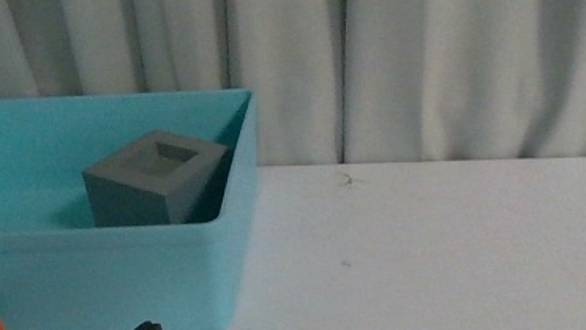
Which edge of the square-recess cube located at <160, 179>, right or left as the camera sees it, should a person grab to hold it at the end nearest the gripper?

Right

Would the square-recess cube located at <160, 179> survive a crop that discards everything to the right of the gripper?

Yes

